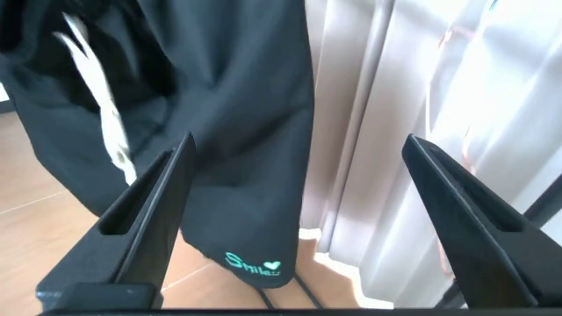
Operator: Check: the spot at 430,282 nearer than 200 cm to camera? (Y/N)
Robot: Y
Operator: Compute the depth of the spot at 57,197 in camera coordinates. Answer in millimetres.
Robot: roughly 1412 mm
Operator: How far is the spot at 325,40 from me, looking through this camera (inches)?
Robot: roughly 33.6 in
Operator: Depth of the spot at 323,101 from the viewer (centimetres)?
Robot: roughly 97.6 cm
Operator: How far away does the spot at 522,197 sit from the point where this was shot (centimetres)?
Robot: roughly 57.3 cm
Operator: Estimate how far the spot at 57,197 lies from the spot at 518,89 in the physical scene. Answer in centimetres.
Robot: roughly 183.0 cm
